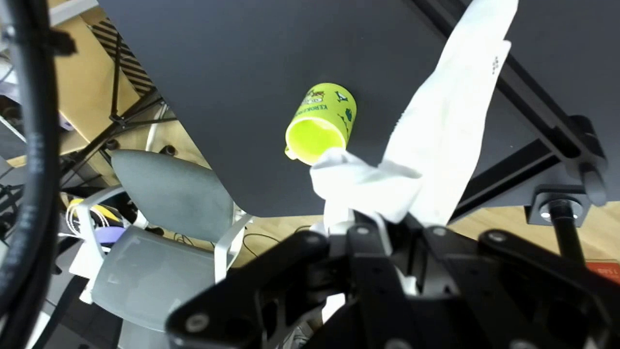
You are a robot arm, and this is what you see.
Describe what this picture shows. A black gripper holds a white cloth above a dark table with a yellow-green mug on it, while a grey chair and assorted clutter stand on the floor beside the table.
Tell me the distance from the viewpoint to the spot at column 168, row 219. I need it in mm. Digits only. 1616
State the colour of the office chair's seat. The chair's seat is grey.
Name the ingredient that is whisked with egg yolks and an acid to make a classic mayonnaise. Oil
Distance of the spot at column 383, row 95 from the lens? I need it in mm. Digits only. 535
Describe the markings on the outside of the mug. The mug has small dark printed drawings and lettering on its outside.
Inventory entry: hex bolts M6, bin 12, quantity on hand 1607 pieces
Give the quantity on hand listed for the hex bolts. 1607 pieces
